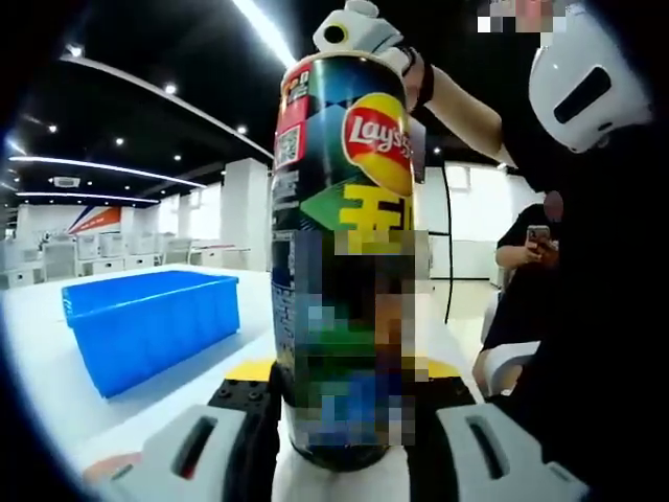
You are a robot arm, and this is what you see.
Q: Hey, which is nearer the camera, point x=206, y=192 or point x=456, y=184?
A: Point x=456, y=184 is closest.
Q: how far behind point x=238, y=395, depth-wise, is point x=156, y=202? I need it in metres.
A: 4.83 meters more distance.
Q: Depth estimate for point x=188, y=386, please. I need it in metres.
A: It's about 0.14 meters away.
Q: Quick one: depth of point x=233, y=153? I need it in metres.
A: I'd say 3.83 meters.
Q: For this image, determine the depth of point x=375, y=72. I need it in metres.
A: The depth is 0.06 meters.
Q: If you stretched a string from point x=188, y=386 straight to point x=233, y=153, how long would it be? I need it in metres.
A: Around 4.81 meters, point to point.
